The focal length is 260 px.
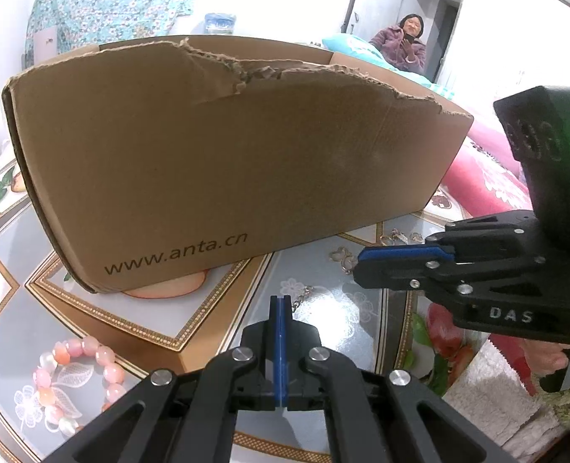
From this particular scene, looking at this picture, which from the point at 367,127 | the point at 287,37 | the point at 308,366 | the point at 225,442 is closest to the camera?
the point at 225,442

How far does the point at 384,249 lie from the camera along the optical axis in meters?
0.146

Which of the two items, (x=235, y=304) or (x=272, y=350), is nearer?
(x=272, y=350)

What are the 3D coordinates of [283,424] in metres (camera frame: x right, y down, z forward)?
(0.000, 0.083, 0.088)

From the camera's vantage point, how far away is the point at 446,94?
1.858 feet

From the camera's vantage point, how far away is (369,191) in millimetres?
161

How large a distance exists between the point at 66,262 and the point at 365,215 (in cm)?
18.8

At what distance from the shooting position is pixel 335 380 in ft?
0.210

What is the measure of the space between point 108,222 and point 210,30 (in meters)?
2.070

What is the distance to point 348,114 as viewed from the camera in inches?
4.12

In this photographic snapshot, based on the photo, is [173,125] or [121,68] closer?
[121,68]

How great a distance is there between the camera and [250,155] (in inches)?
3.86

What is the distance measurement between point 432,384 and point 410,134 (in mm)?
150

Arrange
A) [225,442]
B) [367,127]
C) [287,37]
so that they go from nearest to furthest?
[225,442]
[367,127]
[287,37]

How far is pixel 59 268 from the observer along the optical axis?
0.365 feet

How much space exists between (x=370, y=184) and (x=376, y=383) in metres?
0.120

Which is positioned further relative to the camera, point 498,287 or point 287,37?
point 287,37

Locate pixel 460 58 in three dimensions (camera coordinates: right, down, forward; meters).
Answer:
(1.815, -1.813, 1.737)

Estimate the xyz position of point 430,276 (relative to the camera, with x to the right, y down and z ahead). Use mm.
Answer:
(72, 22, 111)

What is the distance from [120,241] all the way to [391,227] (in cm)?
19.6

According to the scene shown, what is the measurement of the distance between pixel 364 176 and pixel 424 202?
121mm

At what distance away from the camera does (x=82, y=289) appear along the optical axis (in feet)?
0.354

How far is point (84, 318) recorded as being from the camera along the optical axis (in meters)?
0.098
